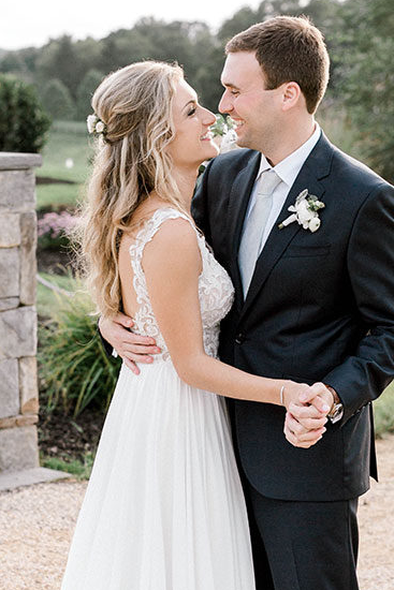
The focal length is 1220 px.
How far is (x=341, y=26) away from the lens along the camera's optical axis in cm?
1918

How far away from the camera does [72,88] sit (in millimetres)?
19751

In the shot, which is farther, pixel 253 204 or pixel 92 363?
pixel 92 363

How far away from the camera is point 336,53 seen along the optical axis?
19124mm

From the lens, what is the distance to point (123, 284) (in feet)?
9.55

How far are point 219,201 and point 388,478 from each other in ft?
12.2

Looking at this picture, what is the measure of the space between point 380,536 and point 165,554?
110 inches

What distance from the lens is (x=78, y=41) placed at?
1924cm

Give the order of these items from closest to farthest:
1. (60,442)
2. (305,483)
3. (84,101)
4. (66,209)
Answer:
(305,483) → (60,442) → (66,209) → (84,101)

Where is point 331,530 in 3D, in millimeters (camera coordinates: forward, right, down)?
(2707, 300, 527)

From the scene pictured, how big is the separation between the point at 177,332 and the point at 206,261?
206 millimetres

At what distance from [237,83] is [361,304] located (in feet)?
1.83

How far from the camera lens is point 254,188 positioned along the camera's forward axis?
2.89 m

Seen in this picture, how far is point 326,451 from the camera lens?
270 cm

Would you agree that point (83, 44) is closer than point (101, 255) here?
No

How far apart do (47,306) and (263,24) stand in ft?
22.7

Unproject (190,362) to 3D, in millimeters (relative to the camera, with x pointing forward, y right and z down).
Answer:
(2734, -15, 151)

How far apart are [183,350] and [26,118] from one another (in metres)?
15.5

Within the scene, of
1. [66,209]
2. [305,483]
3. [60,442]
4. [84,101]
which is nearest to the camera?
[305,483]

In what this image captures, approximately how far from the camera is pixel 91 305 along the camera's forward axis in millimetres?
7607

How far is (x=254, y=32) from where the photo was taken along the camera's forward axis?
2696 millimetres

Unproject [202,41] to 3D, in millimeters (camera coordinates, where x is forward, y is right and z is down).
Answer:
(18925, 81, -3882)

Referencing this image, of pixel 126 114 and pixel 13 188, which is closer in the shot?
pixel 126 114
